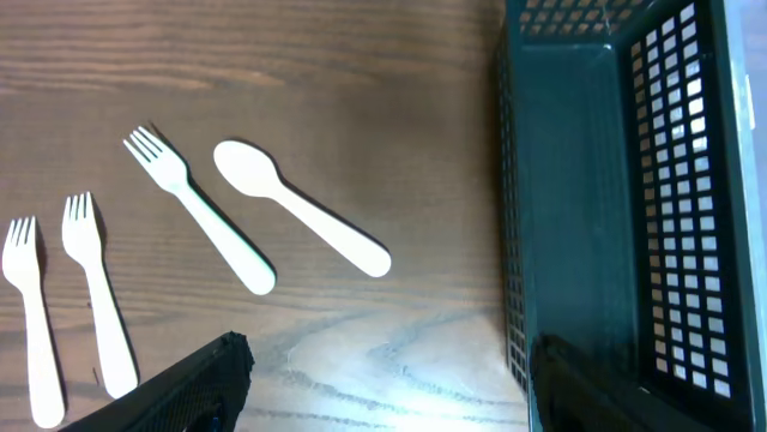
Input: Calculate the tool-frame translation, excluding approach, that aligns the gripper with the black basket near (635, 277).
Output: Go 7.5in to the right and 3.9in down.
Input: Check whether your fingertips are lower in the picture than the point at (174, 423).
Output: No.
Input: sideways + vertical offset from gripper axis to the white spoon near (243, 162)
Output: Go 4.4in to the left and 0.9in down.
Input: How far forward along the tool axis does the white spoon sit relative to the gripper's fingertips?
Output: 8.7in along the approach axis.
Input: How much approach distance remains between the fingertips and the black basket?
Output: Roughly 6.9in ahead of the tips.
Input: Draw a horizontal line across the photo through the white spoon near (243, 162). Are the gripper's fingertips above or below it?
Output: The gripper's fingertips appear below the white spoon near (243, 162) in the photo.
